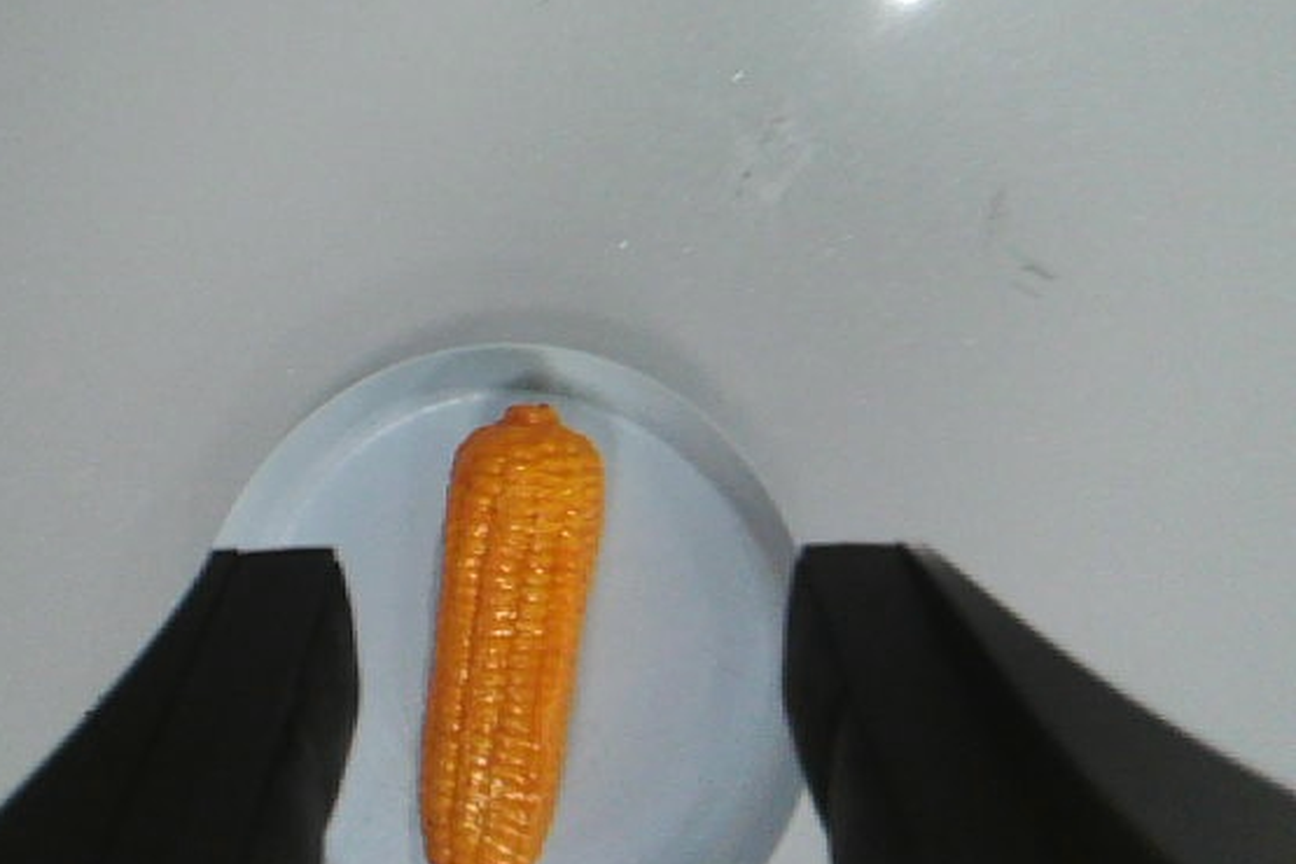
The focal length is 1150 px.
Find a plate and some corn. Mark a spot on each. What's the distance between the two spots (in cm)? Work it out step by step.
Plate: pixel (680, 769), depth ~ 33.6 cm
Corn: pixel (526, 503), depth ~ 30.7 cm
Difference in the image plane ~ 9.3 cm
Depth difference = 33.6 - 30.7 = 2.9 cm
Straight-line distance = sqrt(difference in the image plane**2 + depth difference**2) = sqrt(9.3**2 + 2.9**2) = 9.7 cm
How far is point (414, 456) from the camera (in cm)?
35.7
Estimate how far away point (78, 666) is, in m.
0.360
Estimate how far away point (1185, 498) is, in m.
0.334
